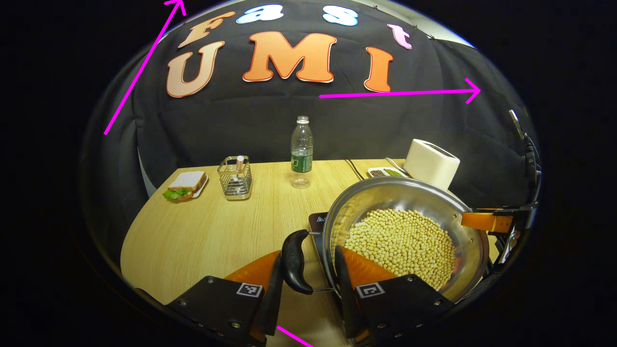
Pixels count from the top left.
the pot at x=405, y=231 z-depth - 20cm
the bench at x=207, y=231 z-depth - 28cm
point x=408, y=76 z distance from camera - 53cm
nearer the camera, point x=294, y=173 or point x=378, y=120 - point x=294, y=173
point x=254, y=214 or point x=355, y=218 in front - point x=355, y=218
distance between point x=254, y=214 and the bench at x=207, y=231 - 13cm
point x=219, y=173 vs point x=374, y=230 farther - point x=219, y=173
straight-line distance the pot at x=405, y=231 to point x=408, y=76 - 89cm
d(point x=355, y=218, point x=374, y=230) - 4cm
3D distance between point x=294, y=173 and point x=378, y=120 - 55cm
